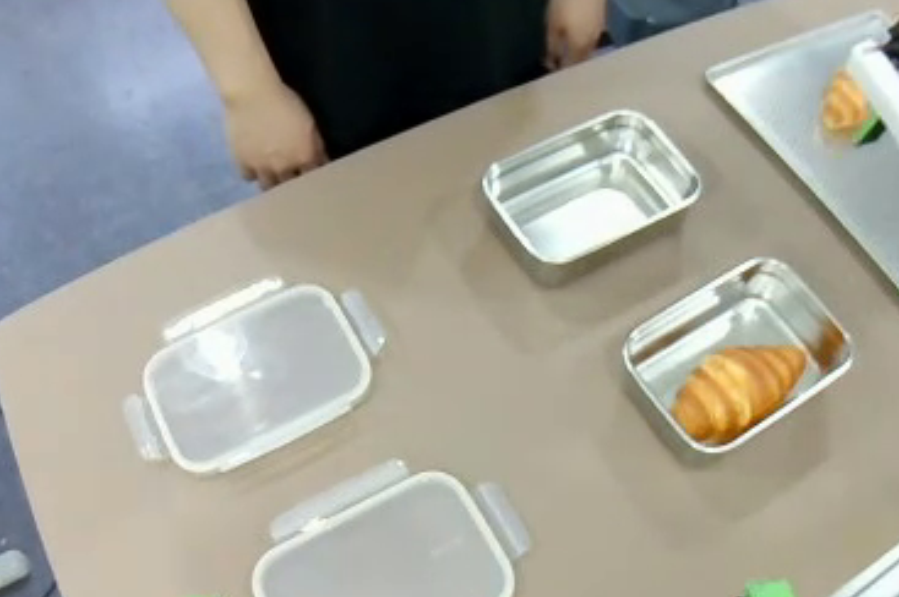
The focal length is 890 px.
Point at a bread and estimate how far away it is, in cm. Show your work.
Location: (743, 385)
Endpoints: (717, 353), (763, 419)
Size in pixels = √((763 − 717)² + (419 − 353)²) = 80 px
Physical size ≈ 6.8 cm
Distance = focal length × physical size / size in pixels = 890 × 6.8 / 80 = 75.7 cm
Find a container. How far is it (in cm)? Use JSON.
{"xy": [606, 184], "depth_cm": 86.6}
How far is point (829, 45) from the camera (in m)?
0.977
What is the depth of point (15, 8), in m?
2.296
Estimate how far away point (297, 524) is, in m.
0.697
